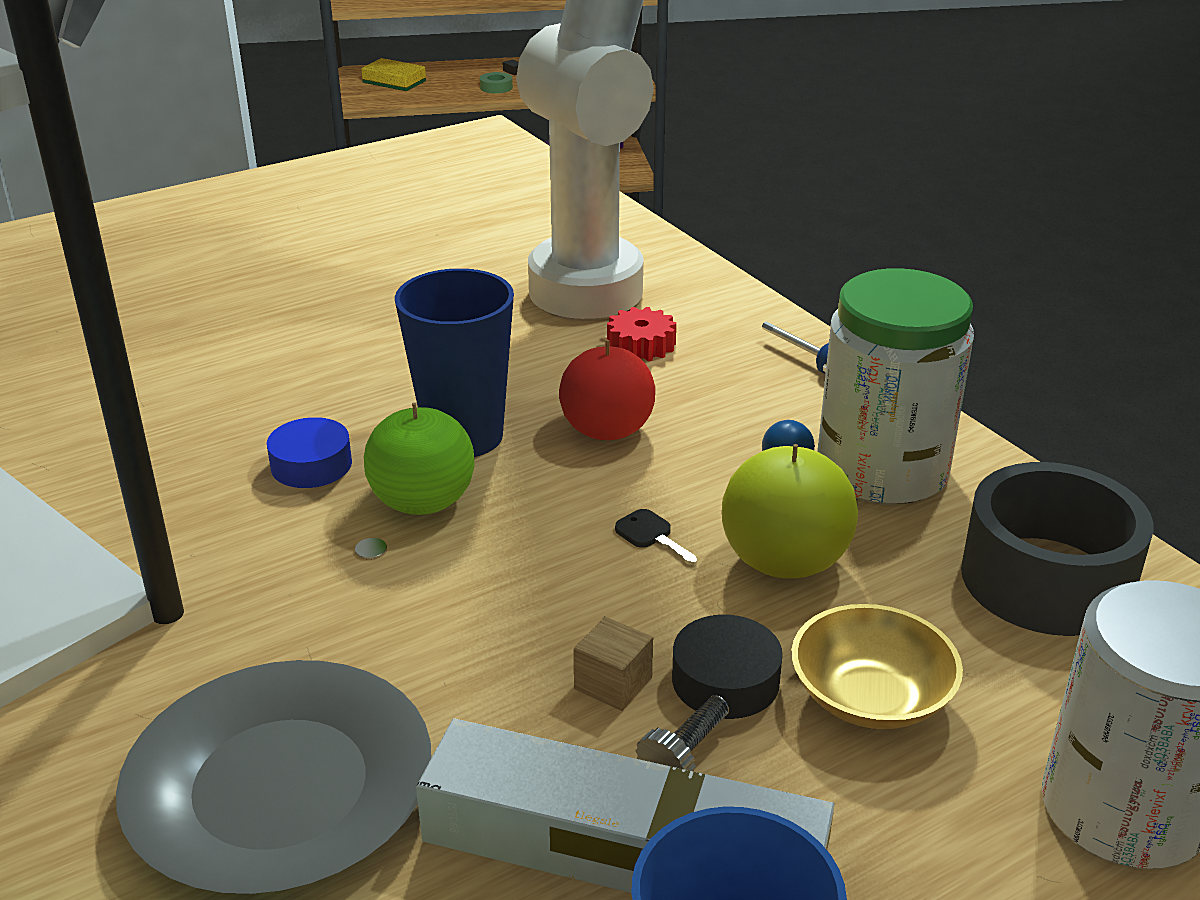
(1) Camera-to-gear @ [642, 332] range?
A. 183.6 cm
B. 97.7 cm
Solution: B. 97.7 cm
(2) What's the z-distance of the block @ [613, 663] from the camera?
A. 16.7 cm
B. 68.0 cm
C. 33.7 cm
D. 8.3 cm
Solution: B. 68.0 cm
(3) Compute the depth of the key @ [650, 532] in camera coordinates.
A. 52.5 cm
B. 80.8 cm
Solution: B. 80.8 cm
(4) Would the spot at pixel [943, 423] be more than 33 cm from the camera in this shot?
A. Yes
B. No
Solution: A. Yes
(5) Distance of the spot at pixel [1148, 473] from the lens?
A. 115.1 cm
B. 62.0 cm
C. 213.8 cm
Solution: C. 213.8 cm
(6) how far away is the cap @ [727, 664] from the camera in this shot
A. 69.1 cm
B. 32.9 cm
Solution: A. 69.1 cm
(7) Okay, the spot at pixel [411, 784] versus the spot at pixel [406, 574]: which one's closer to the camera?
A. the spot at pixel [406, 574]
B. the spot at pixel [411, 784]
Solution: B. the spot at pixel [411, 784]
